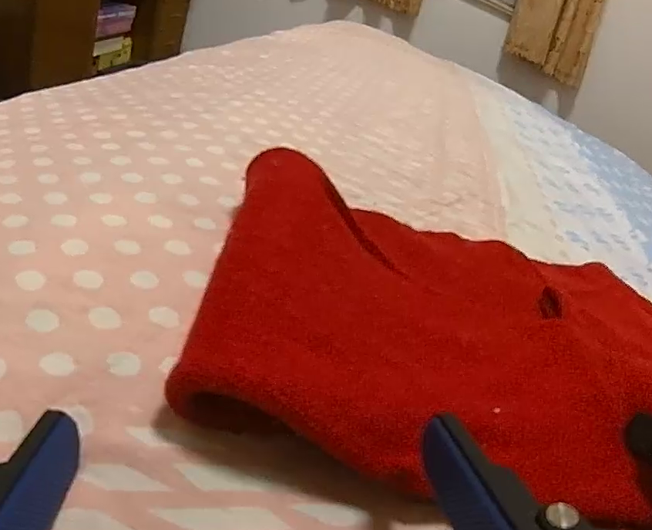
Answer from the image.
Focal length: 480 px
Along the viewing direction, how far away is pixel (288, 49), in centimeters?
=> I'd estimate 63.1 centimeters.
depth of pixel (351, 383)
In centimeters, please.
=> The camera is 13.6 centimeters from pixel (351, 383).
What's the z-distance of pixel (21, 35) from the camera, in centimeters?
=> Maybe 116.0 centimeters.
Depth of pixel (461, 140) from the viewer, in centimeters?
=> Maybe 52.2 centimeters.
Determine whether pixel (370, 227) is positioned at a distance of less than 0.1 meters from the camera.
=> no
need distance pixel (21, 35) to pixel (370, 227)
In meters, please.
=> My estimate is 1.526 meters.
